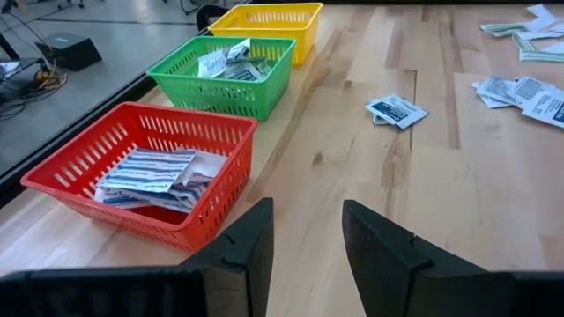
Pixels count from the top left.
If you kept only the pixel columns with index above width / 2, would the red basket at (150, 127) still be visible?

No

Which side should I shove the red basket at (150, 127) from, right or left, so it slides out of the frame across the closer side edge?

Right

